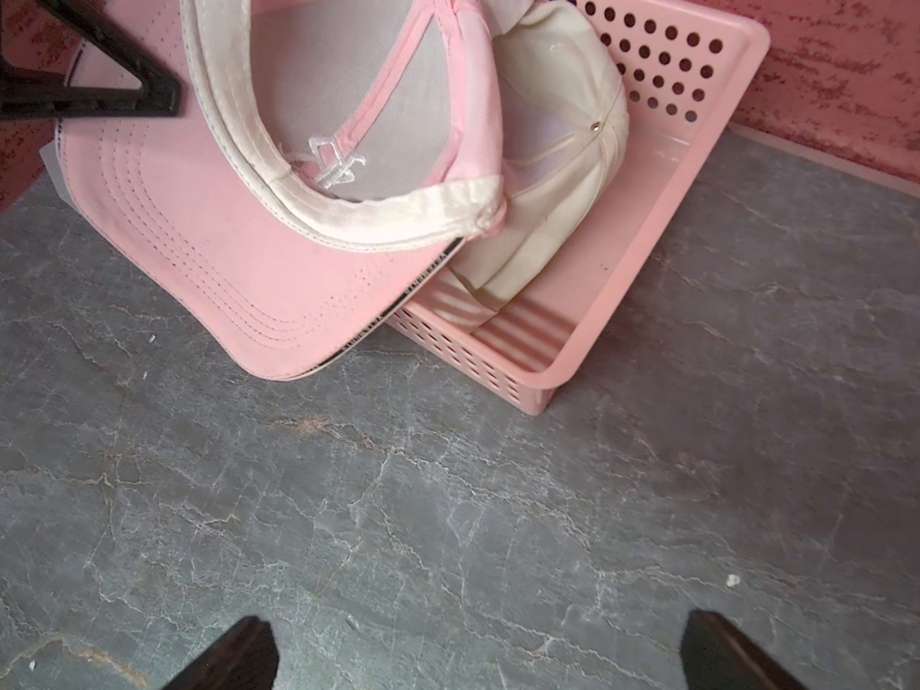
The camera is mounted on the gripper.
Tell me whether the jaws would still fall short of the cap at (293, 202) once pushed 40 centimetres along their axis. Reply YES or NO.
NO
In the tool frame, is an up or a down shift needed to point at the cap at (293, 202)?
up
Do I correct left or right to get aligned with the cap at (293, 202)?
left
